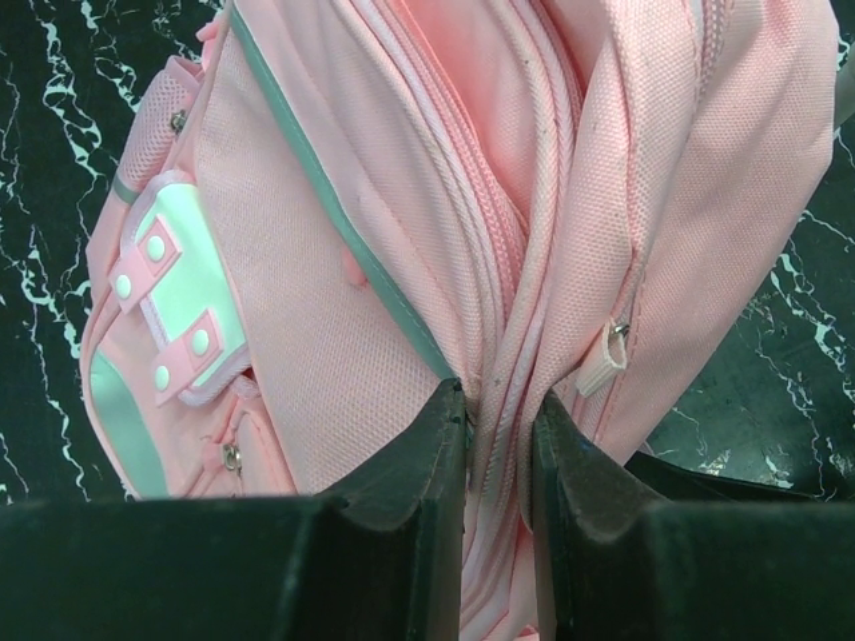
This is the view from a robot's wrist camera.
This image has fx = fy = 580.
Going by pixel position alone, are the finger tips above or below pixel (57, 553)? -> above
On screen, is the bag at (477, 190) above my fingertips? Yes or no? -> yes
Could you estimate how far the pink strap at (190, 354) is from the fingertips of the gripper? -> 14.1 centimeters
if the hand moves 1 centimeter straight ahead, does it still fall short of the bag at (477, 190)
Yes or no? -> yes
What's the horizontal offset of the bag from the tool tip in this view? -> left 0.5 centimeters
